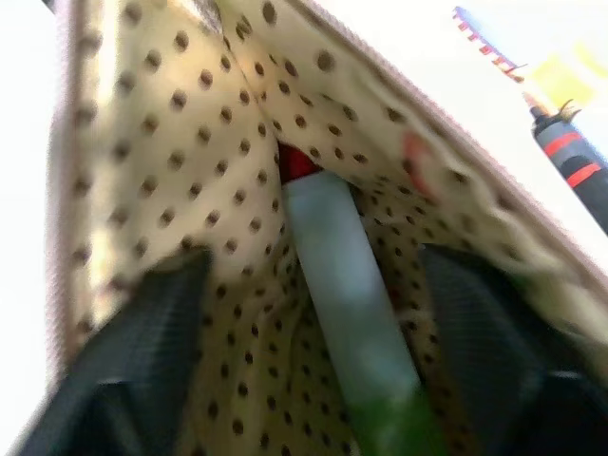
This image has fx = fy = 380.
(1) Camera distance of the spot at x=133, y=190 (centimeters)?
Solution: 8.1 cm.
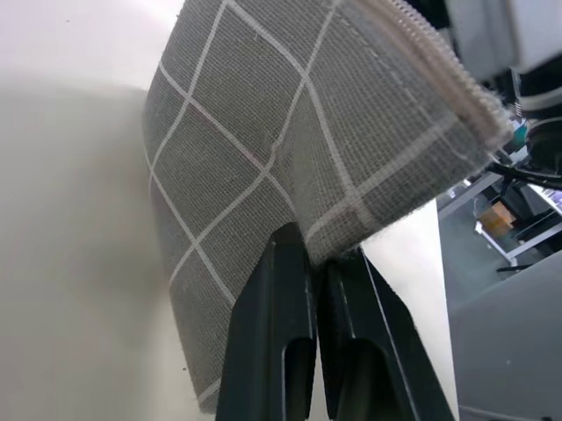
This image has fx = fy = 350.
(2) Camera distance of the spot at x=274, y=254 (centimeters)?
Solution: 6.9 cm.
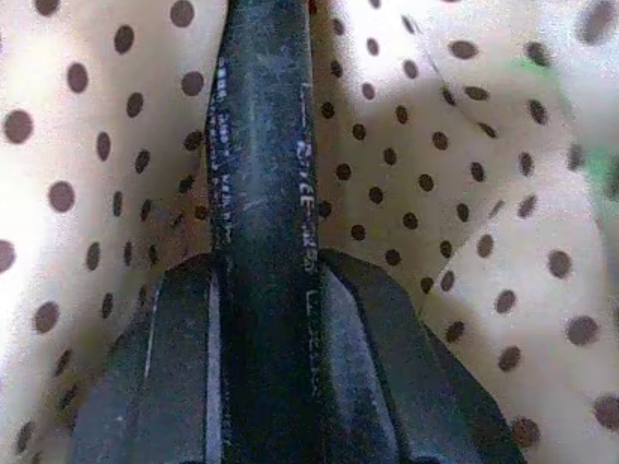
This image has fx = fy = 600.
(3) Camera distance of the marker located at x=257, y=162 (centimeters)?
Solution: 8.6 cm.
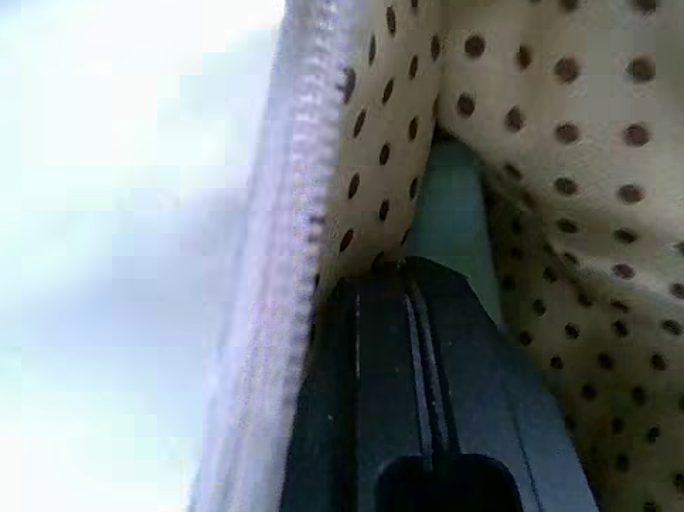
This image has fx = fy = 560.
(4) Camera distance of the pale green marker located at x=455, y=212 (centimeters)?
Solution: 9.9 cm.
